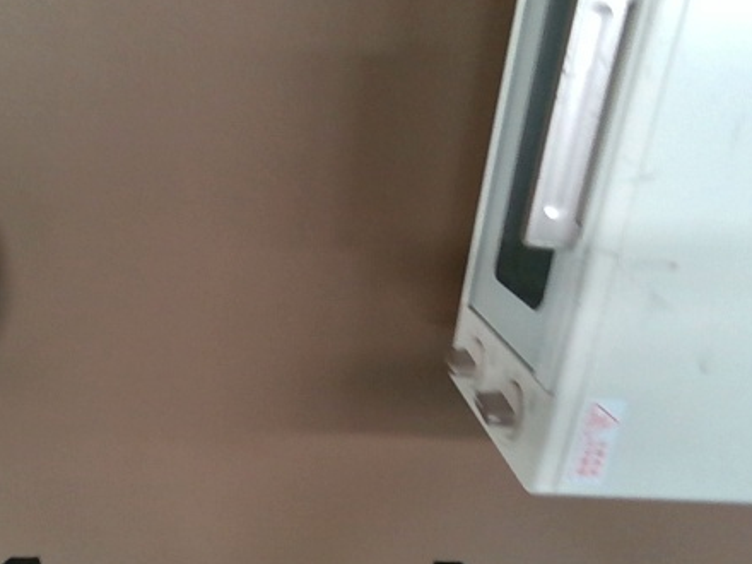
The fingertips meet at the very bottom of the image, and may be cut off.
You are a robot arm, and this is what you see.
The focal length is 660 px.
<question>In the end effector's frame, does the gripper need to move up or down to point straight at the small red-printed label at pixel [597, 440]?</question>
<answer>The gripper should go down.</answer>
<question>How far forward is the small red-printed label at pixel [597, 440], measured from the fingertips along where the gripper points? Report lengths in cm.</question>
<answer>Approx. 20.9cm.</answer>
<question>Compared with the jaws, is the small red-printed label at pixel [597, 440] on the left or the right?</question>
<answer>Right for the small red-printed label at pixel [597, 440].</answer>
